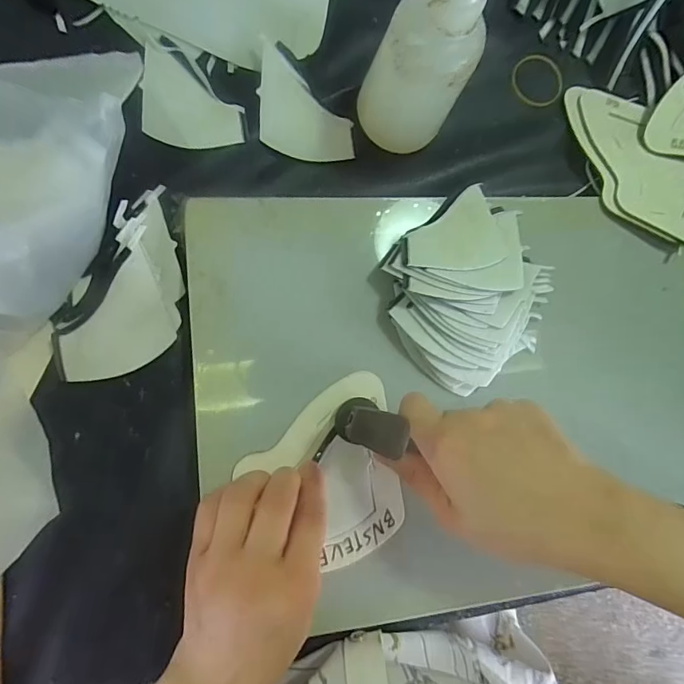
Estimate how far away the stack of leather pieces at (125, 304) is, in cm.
29.0
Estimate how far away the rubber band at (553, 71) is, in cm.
37.1
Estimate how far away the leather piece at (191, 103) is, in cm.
31.3
